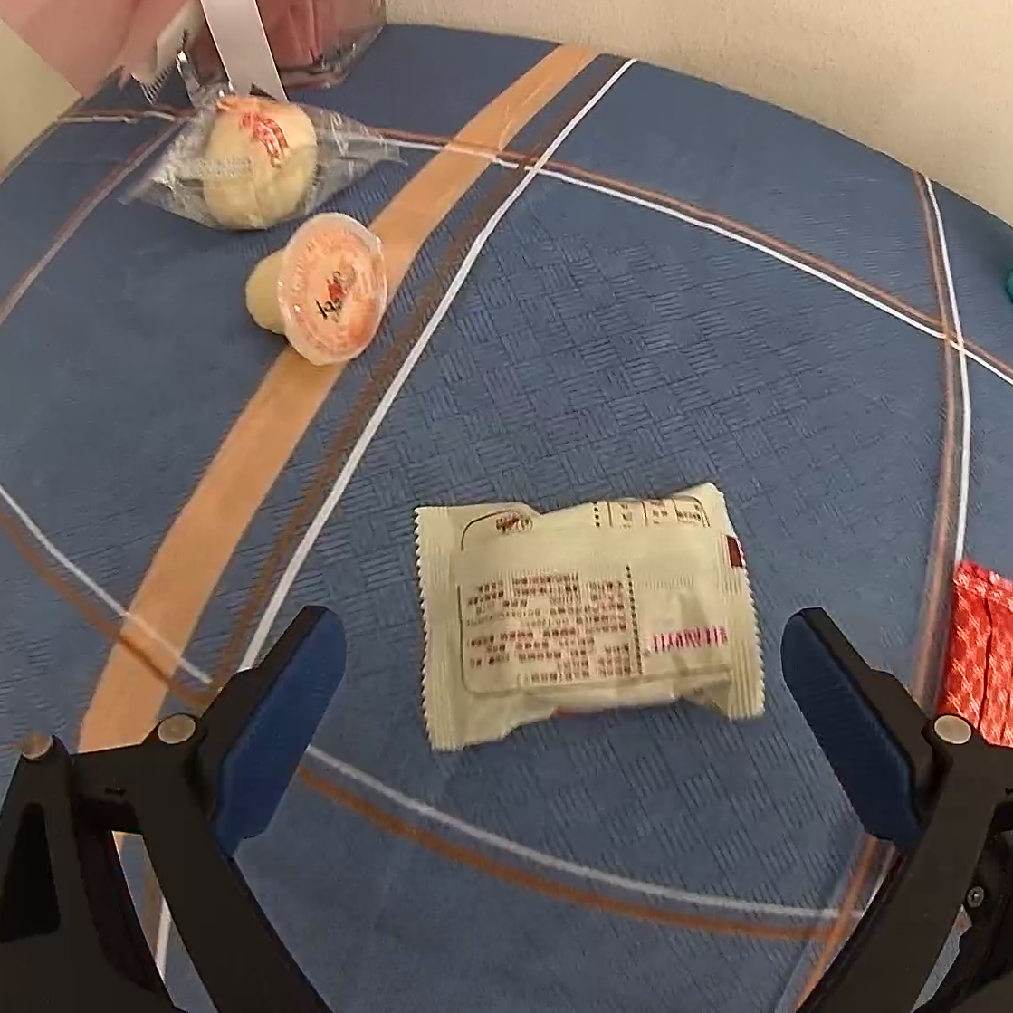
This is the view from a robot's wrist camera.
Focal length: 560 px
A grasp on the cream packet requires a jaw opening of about 0.050 m.
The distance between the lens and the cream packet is 0.129 m.
